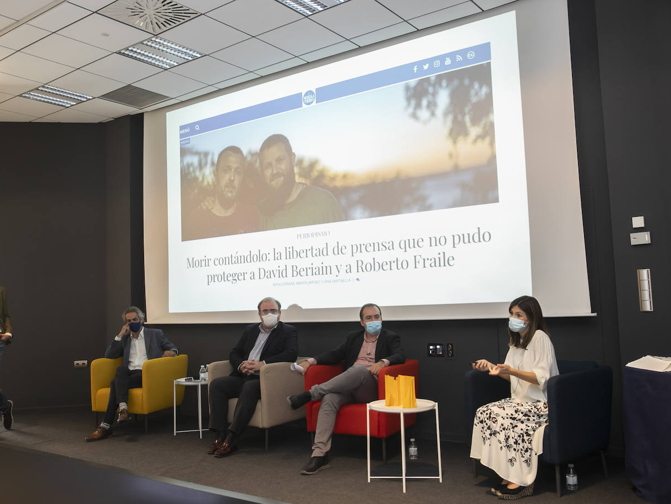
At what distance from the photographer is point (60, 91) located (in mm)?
5871

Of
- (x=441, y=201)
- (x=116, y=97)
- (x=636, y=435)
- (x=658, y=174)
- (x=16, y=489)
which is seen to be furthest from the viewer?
(x=116, y=97)

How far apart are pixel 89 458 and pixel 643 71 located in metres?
4.75

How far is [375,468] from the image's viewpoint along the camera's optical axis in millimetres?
3764

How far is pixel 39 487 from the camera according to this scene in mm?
1878

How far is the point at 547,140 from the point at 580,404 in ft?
6.20

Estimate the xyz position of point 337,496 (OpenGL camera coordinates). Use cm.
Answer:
(1, -138, -323)

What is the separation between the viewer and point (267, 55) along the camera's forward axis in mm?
5144

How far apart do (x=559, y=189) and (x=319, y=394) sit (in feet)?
7.28

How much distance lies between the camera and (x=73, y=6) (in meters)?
4.22

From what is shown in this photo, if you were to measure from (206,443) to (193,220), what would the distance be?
2373mm

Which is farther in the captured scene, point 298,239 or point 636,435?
point 298,239

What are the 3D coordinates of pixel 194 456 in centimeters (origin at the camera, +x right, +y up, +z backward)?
(-104, -152, -421)

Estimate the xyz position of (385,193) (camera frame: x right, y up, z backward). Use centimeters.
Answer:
(42, 48, -475)

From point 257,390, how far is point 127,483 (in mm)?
2823

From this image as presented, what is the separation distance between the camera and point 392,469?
12.2ft

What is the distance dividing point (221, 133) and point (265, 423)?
9.90ft

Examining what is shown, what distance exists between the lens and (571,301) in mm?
3928

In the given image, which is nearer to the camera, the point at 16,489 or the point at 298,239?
the point at 16,489

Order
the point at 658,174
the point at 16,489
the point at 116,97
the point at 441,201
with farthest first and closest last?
1. the point at 116,97
2. the point at 441,201
3. the point at 658,174
4. the point at 16,489

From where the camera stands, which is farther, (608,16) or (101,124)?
(101,124)

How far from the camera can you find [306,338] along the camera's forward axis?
522cm

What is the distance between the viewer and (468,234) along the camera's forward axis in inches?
171
